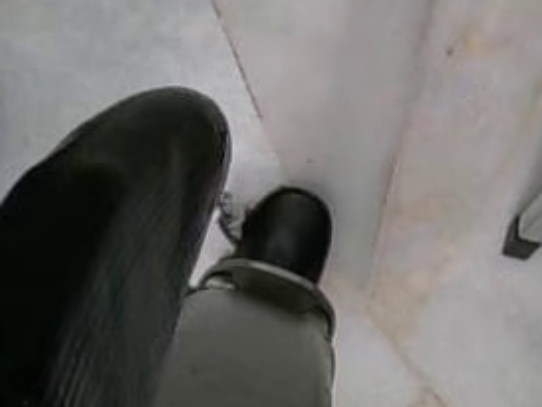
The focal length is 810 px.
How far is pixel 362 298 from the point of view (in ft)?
2.19

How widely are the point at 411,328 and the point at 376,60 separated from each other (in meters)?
0.22

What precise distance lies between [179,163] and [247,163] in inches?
22.42

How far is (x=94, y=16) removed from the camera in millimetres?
651

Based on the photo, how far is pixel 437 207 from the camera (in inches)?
25.62

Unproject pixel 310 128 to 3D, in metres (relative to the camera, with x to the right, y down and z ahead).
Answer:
(0.034, -0.062, 0.650)

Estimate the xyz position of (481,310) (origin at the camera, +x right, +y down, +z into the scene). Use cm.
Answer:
(17.6, 8.9, 66.0)

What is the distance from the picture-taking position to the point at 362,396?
2.229ft

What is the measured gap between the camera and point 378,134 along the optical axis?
2.121 ft

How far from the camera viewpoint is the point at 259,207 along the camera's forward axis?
2.140 feet

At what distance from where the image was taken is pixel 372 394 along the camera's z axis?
67.8cm

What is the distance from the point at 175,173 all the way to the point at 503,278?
1.982 ft

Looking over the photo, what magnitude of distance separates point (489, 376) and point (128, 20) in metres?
0.42

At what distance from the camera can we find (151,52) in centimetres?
65.2
